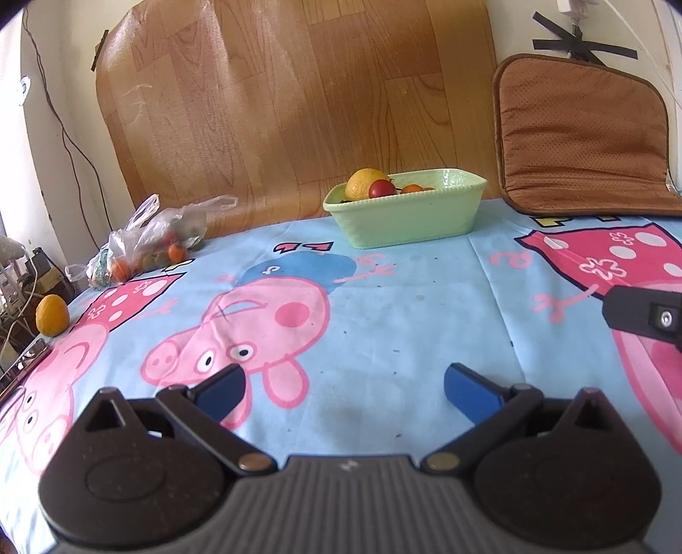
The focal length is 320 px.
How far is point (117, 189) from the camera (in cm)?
56.6
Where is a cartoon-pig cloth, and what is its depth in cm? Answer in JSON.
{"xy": [597, 260], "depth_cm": 20.8}
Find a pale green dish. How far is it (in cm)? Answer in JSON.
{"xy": [443, 212], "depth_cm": 28.8}
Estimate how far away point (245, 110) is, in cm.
44.3
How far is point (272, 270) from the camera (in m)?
0.321
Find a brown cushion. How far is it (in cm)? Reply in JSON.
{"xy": [581, 133], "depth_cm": 34.8}
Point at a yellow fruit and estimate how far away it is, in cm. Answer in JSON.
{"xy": [358, 185], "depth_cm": 36.6}
